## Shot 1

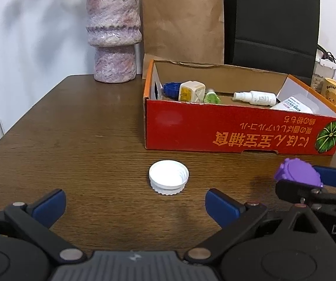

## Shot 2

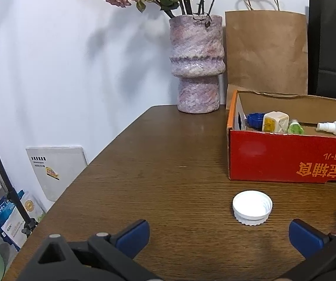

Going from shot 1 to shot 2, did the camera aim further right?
no
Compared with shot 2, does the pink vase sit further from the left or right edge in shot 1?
right
